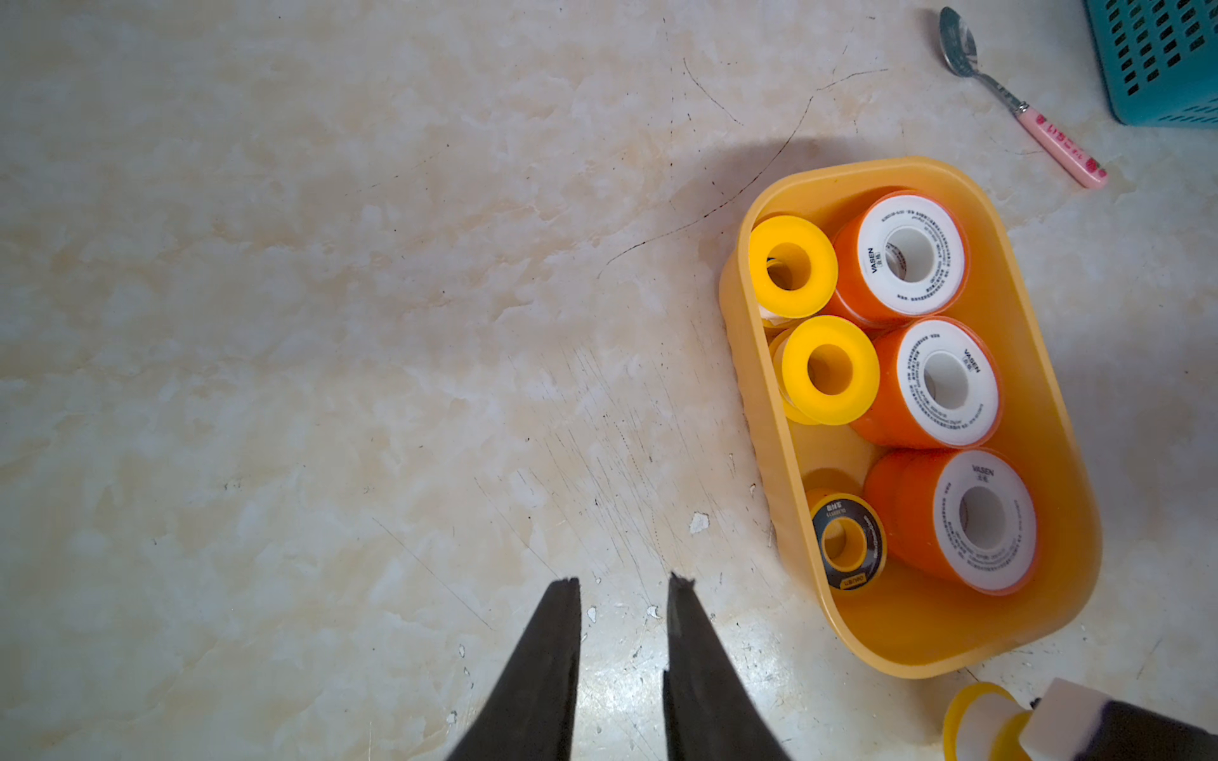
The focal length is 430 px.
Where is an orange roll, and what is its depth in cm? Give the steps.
Location: (936, 408)
Endpoints: (926, 318), (926, 448)
Apparent size = 448 − 318 = 130 px
True size ≈ 6.8 cm
Depth = focal length × true size ÷ apparent size = 430 × 6.8 ÷ 130 = 22.5 cm
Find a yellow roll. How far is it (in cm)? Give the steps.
Location: (793, 260)
Endpoints: (779, 215), (807, 316)
Apparent size = √((807 − 779)² + (316 − 215)²) = 105 px
True size ≈ 5.7 cm
Depth = focal length × true size ÷ apparent size = 430 × 5.7 ÷ 105 = 23.3 cm
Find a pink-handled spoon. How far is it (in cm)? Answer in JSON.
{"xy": [958, 43], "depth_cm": 32.7}
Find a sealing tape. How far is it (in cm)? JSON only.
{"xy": [847, 527], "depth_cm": 25.1}
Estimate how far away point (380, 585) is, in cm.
23.6
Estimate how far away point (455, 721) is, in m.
0.23
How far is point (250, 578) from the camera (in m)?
0.23
